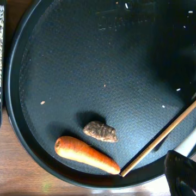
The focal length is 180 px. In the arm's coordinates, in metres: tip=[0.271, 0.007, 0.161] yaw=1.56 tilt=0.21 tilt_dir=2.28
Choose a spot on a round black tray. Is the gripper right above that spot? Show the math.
Round black tray: pixel (123, 65)
Spot straight below the gripper: (61, 85)
Offset right in the image ≈ 0.094 m
Offset up in the image ≈ 0.027 m
Image right, in the arm's axes = (cos(yaw), sin(yaw)) = (cos(1.56), sin(1.56)) = (0.011, 1.000)
Image up, in the arm's axes = (-sin(yaw), cos(yaw)) = (-1.000, 0.011)
Move = offset right × image right + offset up × image up = 0.094 × (0.011, 1.000) + 0.027 × (-1.000, 0.011) = (-0.026, 0.094) m
New position = tip + move = (0.271, 0.007) + (-0.026, 0.094) = (0.245, 0.101) m
Length of the move = √((-0.026)² + 0.094²) = 0.098 m
Lined up (within 0.02 m)? 0.098 ≥ 0.02, so no
